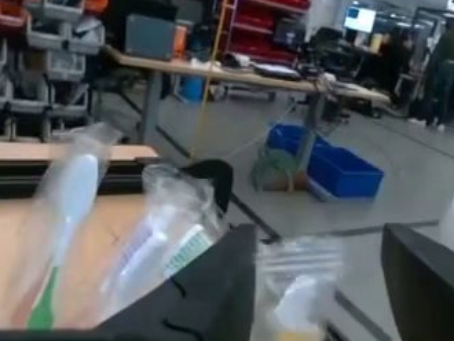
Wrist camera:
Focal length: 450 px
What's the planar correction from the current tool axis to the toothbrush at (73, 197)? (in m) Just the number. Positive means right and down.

[-0.108, 0.034]

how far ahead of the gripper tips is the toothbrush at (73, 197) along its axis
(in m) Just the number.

0.099

